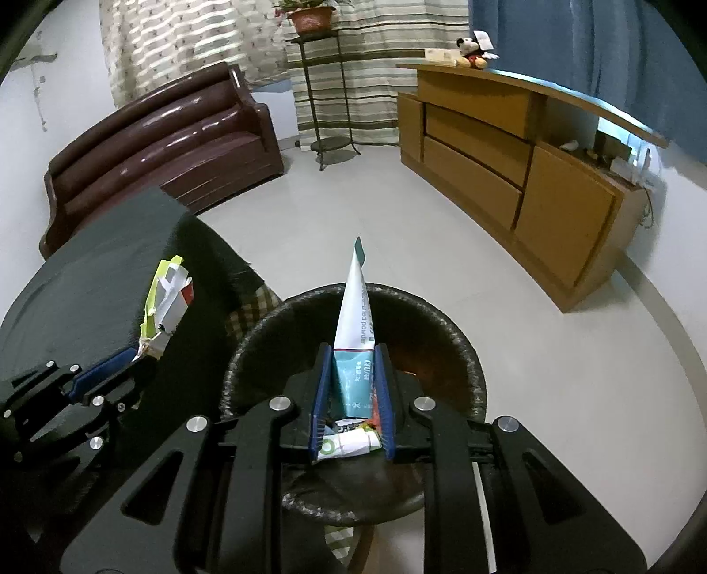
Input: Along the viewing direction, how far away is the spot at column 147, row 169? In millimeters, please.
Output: Close to 1412 millimeters.
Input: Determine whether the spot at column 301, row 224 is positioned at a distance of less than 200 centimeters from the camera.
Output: yep
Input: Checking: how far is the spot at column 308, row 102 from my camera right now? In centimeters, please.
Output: The spot at column 308, row 102 sits about 170 centimeters away.
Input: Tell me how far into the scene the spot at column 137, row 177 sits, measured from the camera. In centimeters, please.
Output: I'd estimate 139 centimeters.
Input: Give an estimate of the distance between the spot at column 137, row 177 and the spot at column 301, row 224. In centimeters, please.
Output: Just about 141 centimeters.
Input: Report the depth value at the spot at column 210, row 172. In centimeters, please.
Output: Somewhere near 141 centimeters.
